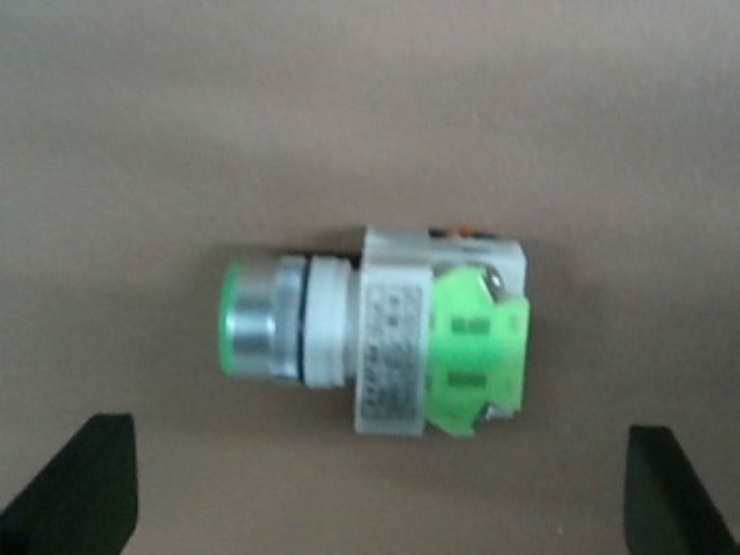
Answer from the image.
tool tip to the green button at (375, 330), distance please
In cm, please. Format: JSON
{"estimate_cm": 2.8}
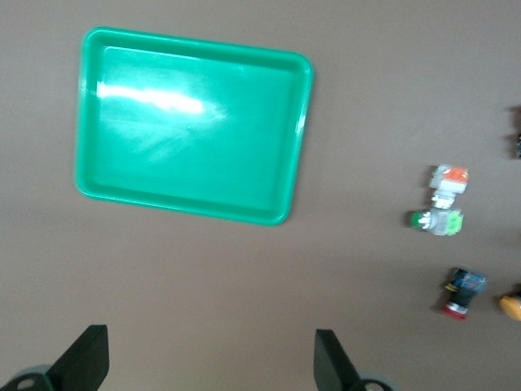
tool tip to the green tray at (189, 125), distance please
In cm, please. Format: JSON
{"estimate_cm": 43.3}
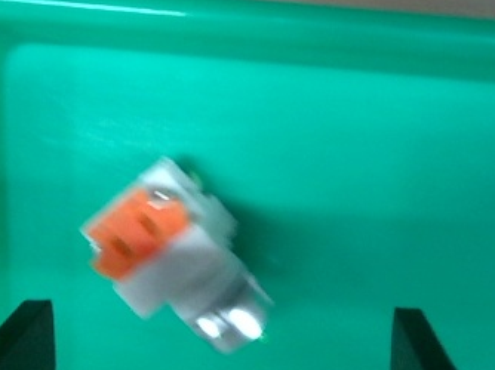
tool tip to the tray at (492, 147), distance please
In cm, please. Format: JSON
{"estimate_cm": 10.8}
